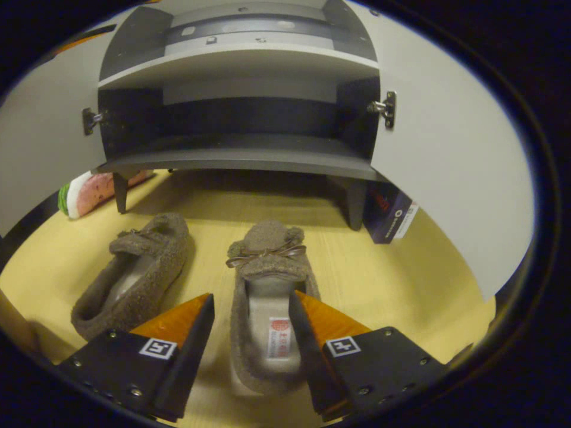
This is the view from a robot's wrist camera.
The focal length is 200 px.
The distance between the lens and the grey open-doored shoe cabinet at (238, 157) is 266 millimeters.
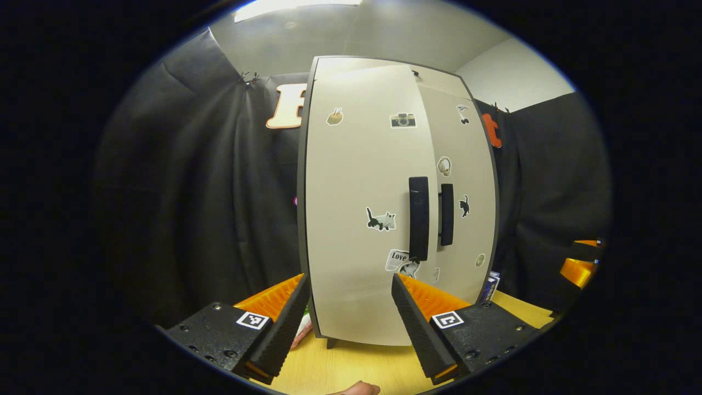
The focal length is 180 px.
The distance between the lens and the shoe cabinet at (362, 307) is 319 millimeters.
